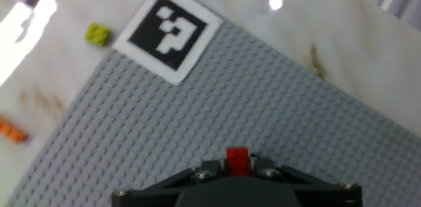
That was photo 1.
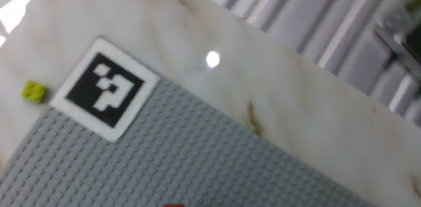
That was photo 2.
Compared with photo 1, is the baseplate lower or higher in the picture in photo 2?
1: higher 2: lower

2

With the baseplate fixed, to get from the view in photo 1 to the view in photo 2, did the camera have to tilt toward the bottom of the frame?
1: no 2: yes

1

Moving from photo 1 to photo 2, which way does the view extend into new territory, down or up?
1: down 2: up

2

